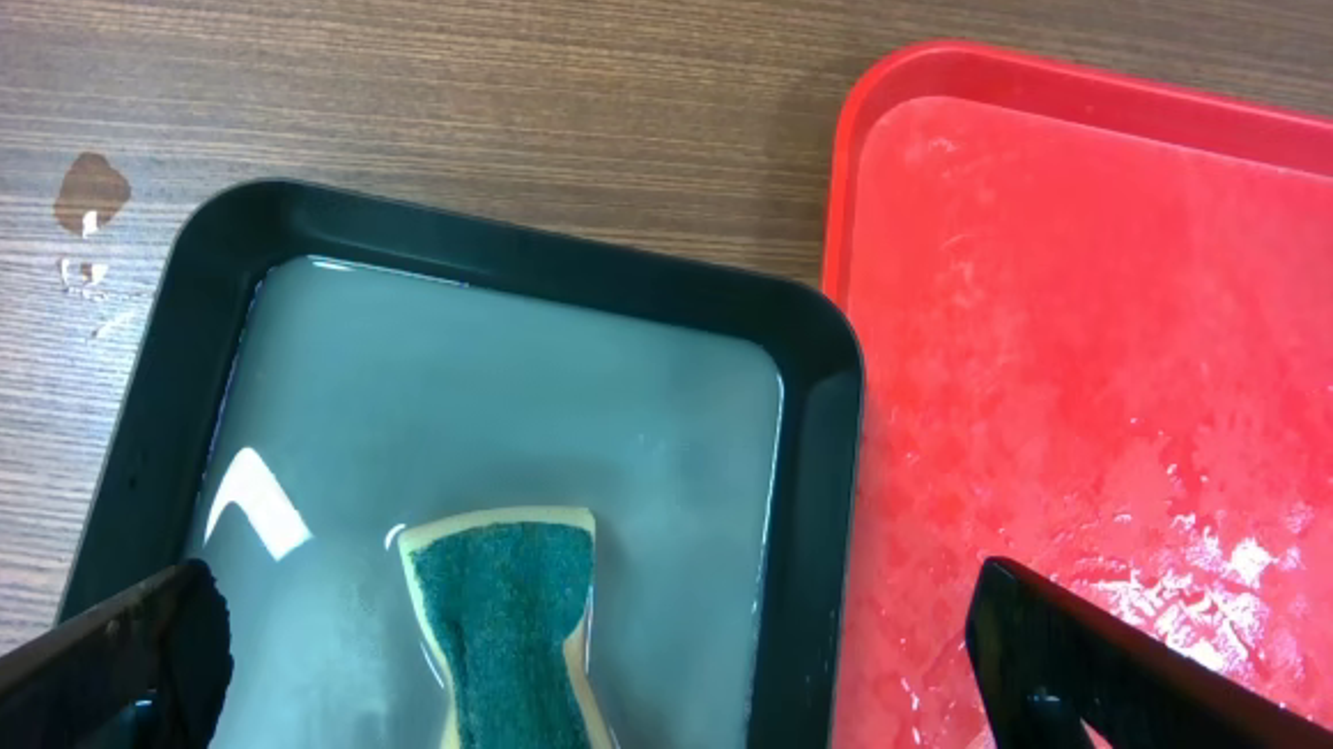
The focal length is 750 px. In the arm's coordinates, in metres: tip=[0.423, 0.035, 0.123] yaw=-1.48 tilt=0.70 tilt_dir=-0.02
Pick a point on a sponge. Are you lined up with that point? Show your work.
Sponge: at (506, 626)
Where the gripper would land if it went straight down: (558, 557)
Gap right in the image ≈ -0.014 m
Gap up in the image ≈ -0.017 m
Image right, in the arm's axes = (cos(yaw), sin(yaw)) = (cos(-1.48), sin(-1.48)) = (0.091, -0.996)
Image up, in the arm's axes = (-sin(yaw), cos(yaw)) = (0.996, 0.091)
Move = gap right × image right + gap up × image up = -0.014 × (0.091, -0.996) + (-0.017) × (0.996, 0.091) = (-0.018, 0.012) m
Goal = tip + move = (0.423, 0.035) + (-0.018, 0.012) = (0.405, 0.047) m
Distance to move = √((-0.018)² + 0.012²) = 0.022 m
Lined up (within 0.02 m)? 0.022 ≥ 0.02, so no
